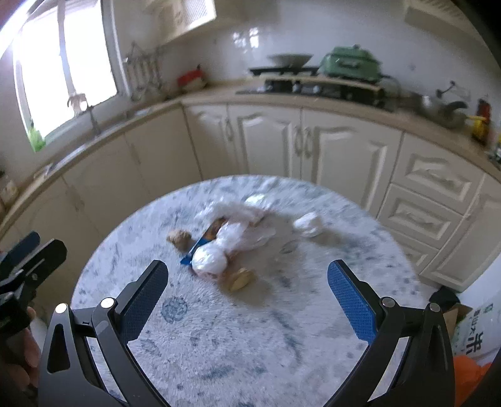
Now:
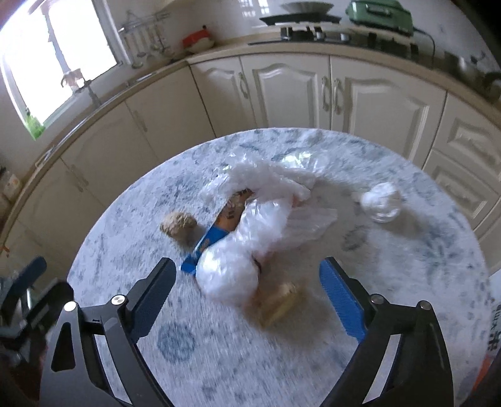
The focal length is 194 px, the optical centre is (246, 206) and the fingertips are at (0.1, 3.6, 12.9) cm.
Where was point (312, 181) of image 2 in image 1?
[261, 213]
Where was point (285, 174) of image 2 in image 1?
[244, 209]
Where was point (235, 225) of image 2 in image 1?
[215, 236]
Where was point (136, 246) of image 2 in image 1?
[146, 251]
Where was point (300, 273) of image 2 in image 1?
[252, 265]
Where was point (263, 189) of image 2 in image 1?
[232, 217]
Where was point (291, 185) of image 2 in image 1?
[247, 215]
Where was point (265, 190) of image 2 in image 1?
[233, 217]
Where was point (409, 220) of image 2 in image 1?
[331, 236]
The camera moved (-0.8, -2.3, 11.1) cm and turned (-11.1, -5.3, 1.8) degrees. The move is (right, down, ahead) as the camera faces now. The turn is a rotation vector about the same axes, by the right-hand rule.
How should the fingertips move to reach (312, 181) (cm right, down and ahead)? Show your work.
In image 1: (261, 213)
Lens distortion: small
Corrected for the turn = (261, 213) rotated by (11.1, 5.3, -1.8) degrees = (279, 174)
Shift in x = 279 − 312 = -33 px
Pixels from centre = 279 − 246 = 33 px
Depth = (focal length × move right − pixels from centre × move ahead) / shift = (194 × (-0.8) − 33 × 11.1) / (-33) = (-155.2 − 366.3) / (-33) = -521.5 / (-33) = 15.8 cm
Right of the camera ≈ 5.7 cm
Down from the camera ≈ -2.1 cm
From the fingertips = (right, down, depth) − fingertips = (5.7, -2.1, 15.8) − (0.1, 3.6, 12.9) = (5.6, -5.7, 2.9) cm
Between the fingers? no
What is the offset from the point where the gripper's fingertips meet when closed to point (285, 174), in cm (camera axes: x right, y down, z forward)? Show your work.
In image 1: (244, 209)
Lens distortion: small
Corrected for the turn = (244, 209) rotated by (11.1, 5.3, -1.8) degrees = (262, 171)
Shift in x = 262 − 285 = -23 px
Pixels from centre = 262 − 246 = 16 px
Depth = (focal length × move right − pixels from centre × move ahead) / shift = (194 × (-0.8) − 16 × 11.1) / (-23) = (-155.2 − 177.6) / (-23) = -332.8 / (-23) = 14.5 cm
Right of the camera = (x − centre x) × depth / focal length = (285 − 246) × 14.5 / 194 = 2.9 cm
Down from the camera = (y − centre y) × depth / focal length = (174 − 206) × 14.5 / 194 = -2.4 cm
From the fingertips = (right, down, depth) − fingertips = (2.9, -2.4, 14.5) − (0.1, 3.6, 12.9) = (2.8, -6.0, 1.6) cm
Between the fingers? no
